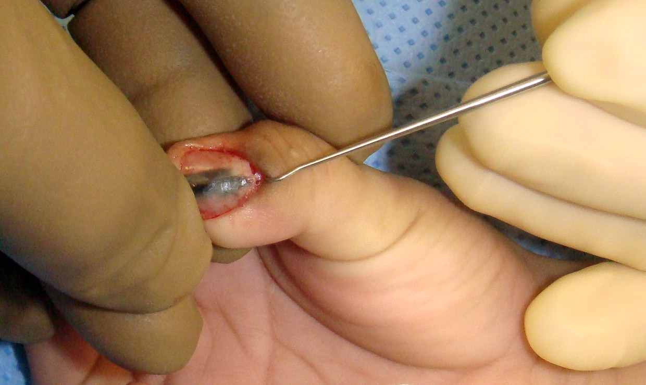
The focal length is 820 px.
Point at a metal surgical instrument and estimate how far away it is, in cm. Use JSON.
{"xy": [431, 120], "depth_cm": 15.8}
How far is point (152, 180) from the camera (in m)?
0.143
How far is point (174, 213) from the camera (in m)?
0.150
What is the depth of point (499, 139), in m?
0.160
